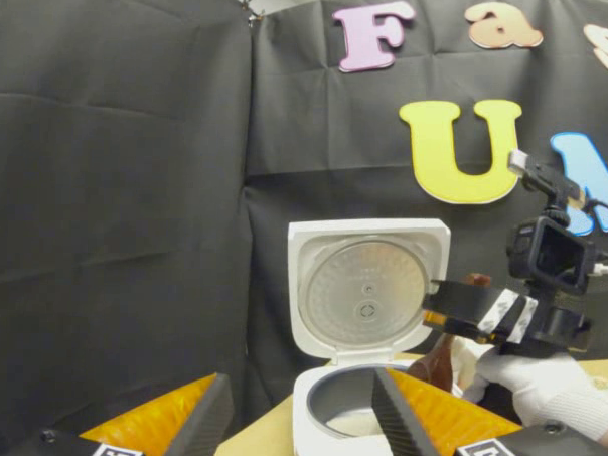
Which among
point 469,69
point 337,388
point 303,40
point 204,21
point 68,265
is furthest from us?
point 303,40

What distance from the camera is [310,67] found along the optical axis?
1025mm

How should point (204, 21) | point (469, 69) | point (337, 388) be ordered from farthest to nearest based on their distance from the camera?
point (204, 21), point (469, 69), point (337, 388)

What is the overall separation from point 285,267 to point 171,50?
0.89 meters

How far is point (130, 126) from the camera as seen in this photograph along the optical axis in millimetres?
711

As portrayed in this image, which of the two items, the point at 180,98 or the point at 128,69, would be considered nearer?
the point at 128,69

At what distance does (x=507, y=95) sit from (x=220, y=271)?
1078 millimetres

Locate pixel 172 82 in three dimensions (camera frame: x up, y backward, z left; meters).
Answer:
(0.501, -0.818, 0.392)

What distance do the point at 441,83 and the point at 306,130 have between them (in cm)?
47.7

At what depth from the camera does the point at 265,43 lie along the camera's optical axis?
43.72 inches

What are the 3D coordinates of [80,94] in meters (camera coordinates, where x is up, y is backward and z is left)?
(0.373, -0.576, 0.540)

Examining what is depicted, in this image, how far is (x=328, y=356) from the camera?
0.55 metres

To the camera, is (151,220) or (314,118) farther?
(314,118)

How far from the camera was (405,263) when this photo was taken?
49.9 centimetres

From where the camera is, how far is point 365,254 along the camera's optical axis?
0.49 meters

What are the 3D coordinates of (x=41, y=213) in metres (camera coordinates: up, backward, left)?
(0.037, -0.521, 0.562)

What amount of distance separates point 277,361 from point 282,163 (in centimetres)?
78.4

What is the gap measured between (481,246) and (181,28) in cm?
121.9

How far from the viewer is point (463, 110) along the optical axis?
0.81m

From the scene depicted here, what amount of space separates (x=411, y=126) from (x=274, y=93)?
516 mm

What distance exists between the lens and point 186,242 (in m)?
0.86

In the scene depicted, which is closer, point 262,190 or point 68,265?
point 68,265

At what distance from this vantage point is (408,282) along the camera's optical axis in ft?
1.67
